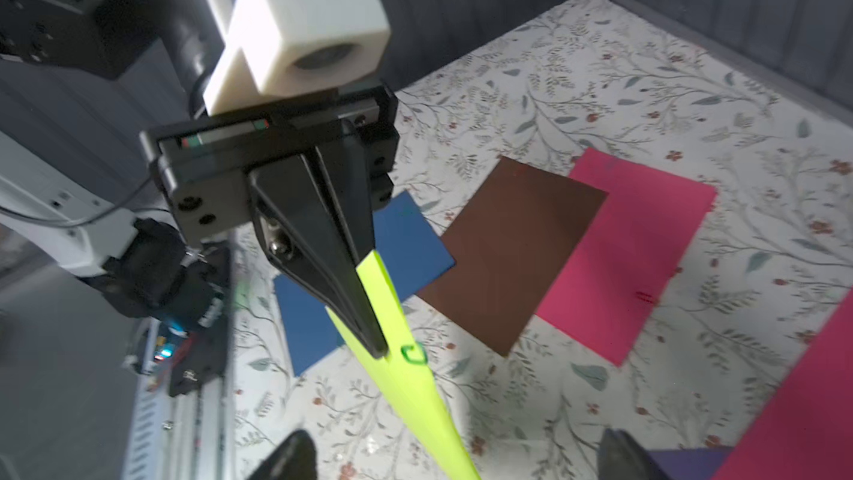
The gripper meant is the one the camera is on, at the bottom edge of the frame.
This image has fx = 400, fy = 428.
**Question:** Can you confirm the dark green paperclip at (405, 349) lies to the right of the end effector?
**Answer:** no

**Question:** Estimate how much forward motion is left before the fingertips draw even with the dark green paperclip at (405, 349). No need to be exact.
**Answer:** approximately 0.05 m

